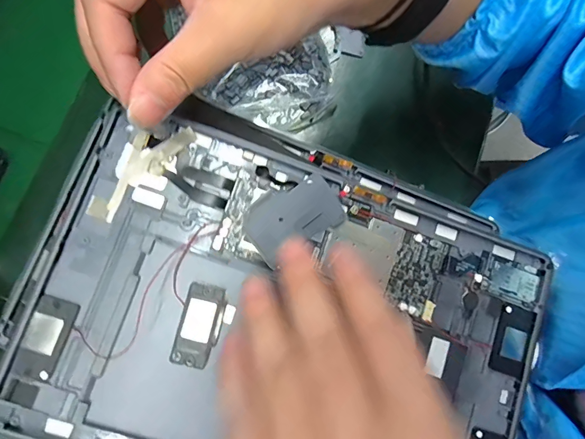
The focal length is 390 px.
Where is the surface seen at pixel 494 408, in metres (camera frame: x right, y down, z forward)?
(0.111, 0.104, 0.213)

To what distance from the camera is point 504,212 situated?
12.86 inches

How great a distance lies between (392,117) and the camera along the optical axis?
0.396 metres

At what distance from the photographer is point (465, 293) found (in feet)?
0.710

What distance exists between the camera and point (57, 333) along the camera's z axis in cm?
18.3

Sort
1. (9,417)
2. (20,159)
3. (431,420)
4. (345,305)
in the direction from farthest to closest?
(20,159) → (9,417) → (345,305) → (431,420)

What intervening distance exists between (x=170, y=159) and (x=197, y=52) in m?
0.061

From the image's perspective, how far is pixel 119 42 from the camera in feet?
0.511

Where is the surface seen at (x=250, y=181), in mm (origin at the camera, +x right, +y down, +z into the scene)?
(-22, -20, 205)

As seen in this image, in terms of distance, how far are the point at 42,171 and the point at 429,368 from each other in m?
0.364

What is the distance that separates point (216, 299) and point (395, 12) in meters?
0.175

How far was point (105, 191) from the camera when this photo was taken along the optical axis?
19.6 cm

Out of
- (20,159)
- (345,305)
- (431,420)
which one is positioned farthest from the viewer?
(20,159)

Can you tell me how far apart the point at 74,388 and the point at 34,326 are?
3.5 centimetres

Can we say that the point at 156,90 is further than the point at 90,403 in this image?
No

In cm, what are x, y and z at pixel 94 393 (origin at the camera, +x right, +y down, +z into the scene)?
(-9.4, 8.3, 18.4)

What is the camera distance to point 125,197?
0.645 feet

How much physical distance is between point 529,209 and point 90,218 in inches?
12.11

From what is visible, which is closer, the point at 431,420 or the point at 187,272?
the point at 431,420

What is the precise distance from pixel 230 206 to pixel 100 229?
65mm

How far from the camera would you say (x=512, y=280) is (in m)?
0.219

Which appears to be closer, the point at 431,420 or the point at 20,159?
the point at 431,420

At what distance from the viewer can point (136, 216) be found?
0.195 metres
